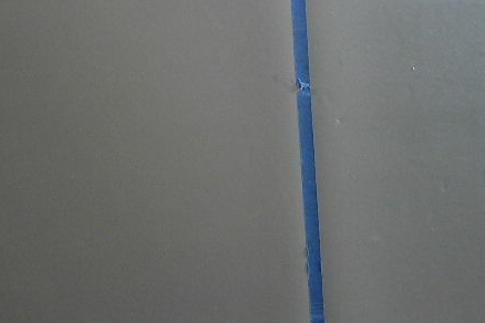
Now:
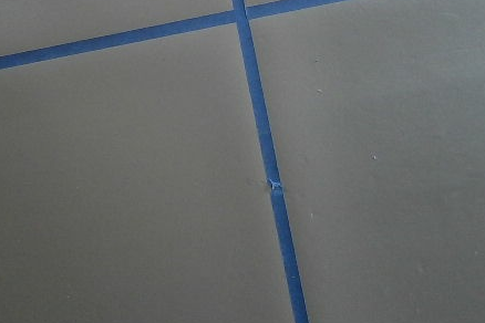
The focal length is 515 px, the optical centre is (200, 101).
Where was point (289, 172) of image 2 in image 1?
[320, 74]
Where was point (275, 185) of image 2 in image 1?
[303, 86]
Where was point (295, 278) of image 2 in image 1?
[311, 183]
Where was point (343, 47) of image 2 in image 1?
out of view
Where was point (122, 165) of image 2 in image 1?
[142, 47]
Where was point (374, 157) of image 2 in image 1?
[413, 68]
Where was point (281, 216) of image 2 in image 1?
[306, 119]
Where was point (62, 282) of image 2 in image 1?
[67, 162]
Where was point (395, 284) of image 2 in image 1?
[414, 201]
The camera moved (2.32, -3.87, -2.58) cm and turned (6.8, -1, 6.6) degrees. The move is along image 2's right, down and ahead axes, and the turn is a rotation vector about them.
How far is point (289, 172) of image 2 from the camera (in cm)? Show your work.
Same point in image 1: (320, 74)
Lens distortion: small
Without the rotation = (320, 74) rotated by (-6.8, 1, -6.6) degrees = (329, 121)
Shift in y = 121 − 172 = -51 px
Pixels from centre = 121 − 101 = 20 px
Depth = (focal length × move down − pixels from centre × move ahead) / shift = (515 × (-3.87) − 20 × (-2.58)) / (-51) = (-1993.05 − (-51.6)) / (-51) = -1941.45 / (-51) = 38.1 cm
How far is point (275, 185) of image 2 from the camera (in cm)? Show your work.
Same point in image 1: (303, 86)
Lens distortion: small
Without the rotation = (303, 86) rotated by (-6.8, 1, -6.6) degrees = (314, 135)
Shift in y = 135 − 185 = -50 px
Pixels from centre = 135 − 101 = 34 px
Depth = (focal length × move down − pixels from centre × move ahead) / shift = (515 × (-3.87) − 34 × (-2.58)) / (-50) = (-1993.05 − (-87.72)) / (-50) = -1905.33 / (-50) = 38.1 cm
